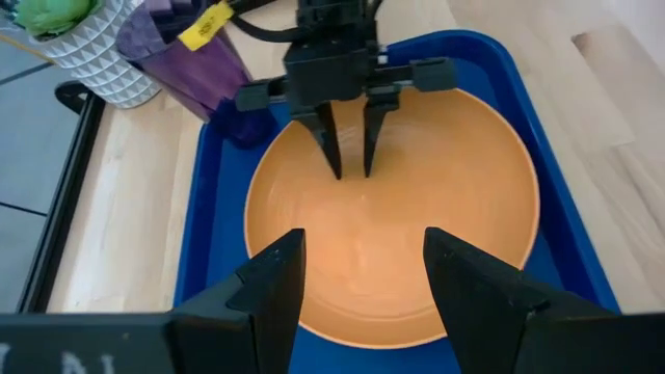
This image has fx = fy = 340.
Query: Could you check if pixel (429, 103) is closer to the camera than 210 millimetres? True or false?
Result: False.
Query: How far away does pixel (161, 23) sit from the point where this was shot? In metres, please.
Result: 0.322 metres.
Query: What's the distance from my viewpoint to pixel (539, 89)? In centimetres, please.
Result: 31.6 centimetres.
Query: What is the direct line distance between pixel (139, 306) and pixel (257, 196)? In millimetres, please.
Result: 180 millimetres.
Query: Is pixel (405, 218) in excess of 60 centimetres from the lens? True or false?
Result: False.
